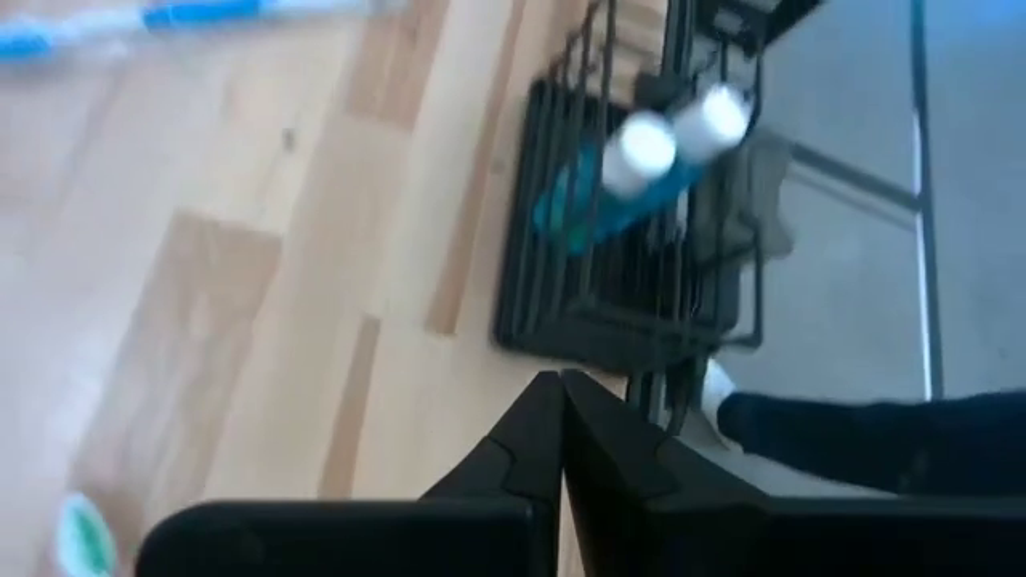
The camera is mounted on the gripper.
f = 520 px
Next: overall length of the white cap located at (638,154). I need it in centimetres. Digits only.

3.3

